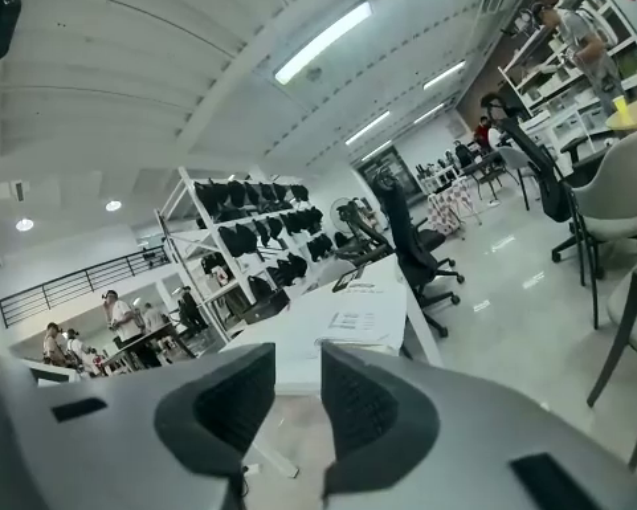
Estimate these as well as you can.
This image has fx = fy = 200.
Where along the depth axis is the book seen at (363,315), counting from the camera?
About 16.1 in from the camera.
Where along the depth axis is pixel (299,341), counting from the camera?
About 20.1 in from the camera.
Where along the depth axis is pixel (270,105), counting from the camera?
About 89.9 in from the camera.
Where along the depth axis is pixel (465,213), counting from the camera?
About 92.5 in from the camera.
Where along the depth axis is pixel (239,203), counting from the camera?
About 63.9 in from the camera.
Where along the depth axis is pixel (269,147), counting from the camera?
About 131.6 in from the camera.
